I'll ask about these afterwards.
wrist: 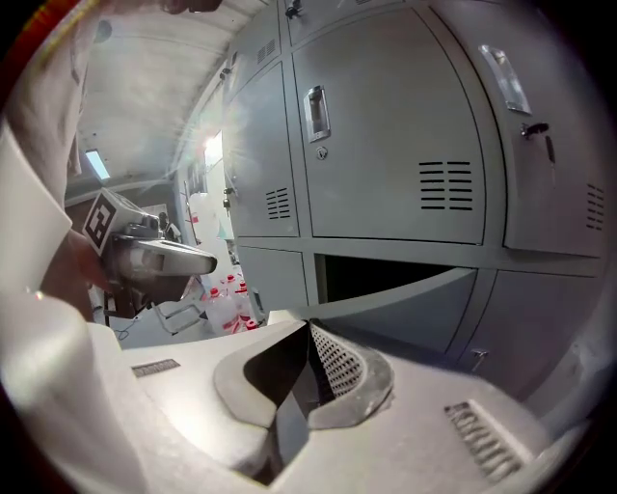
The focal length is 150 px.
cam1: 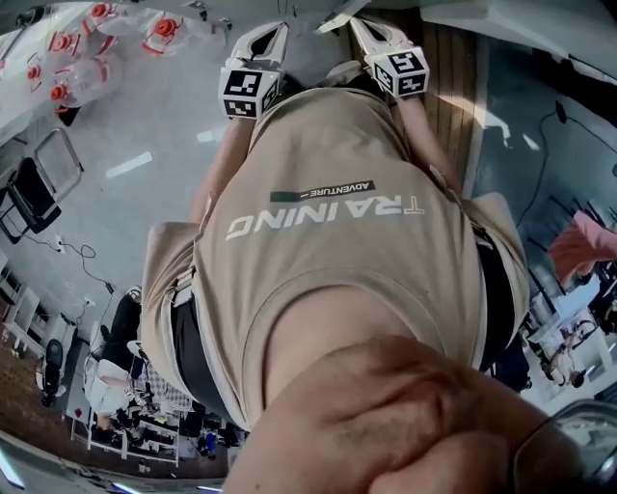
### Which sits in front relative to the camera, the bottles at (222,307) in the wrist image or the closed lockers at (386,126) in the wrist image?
The closed lockers

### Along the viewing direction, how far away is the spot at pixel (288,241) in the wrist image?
Roughly 1.0 ft

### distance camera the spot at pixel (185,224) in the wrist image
Roughly 9.0 ft

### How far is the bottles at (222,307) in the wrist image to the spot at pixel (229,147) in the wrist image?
Roughly 3.7 ft

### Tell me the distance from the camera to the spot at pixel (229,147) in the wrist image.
Roughly 1.2 ft

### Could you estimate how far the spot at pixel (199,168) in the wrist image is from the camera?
Roughly 7.7 ft

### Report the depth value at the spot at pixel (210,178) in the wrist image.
Roughly 7.1 ft

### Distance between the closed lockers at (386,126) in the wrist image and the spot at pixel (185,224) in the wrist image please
Roughly 12.9 ft

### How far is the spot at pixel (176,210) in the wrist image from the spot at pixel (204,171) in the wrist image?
Roughly 4.2 ft

